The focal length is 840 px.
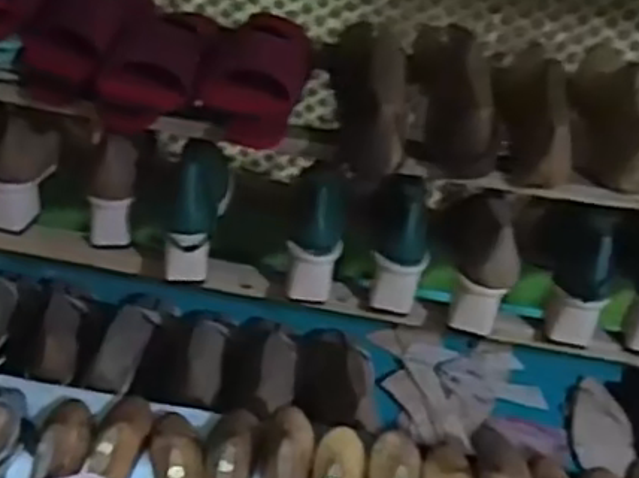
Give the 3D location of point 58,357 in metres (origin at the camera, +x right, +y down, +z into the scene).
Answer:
(-0.323, 0.147, 1.023)

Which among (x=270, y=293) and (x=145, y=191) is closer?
(x=270, y=293)

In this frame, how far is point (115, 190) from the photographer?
904 millimetres

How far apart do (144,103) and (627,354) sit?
0.58m

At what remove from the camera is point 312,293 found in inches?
35.56

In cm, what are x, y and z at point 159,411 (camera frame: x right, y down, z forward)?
(-17.5, 18.8, 90.6)

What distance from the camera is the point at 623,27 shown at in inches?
42.47

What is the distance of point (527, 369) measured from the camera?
4.127 ft

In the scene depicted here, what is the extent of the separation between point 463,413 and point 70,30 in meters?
0.71

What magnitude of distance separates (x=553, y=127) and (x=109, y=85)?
0.40 m

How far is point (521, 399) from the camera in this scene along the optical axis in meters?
1.20

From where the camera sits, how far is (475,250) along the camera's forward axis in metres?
0.91

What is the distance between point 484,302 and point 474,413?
1.022 ft

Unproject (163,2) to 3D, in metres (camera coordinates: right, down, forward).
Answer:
(-0.209, -0.317, 1.114)

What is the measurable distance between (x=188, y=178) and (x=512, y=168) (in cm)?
31.5

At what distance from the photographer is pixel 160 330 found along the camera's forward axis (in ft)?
3.68

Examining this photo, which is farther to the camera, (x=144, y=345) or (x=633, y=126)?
(x=144, y=345)

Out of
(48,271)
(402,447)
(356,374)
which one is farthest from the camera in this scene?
(48,271)

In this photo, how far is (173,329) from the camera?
110.5 cm

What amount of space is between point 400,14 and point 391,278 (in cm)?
38.0

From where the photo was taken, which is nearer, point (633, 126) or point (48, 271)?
point (633, 126)

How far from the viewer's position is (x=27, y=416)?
0.85 meters

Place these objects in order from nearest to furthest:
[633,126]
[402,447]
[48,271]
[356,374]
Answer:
[633,126], [402,447], [356,374], [48,271]
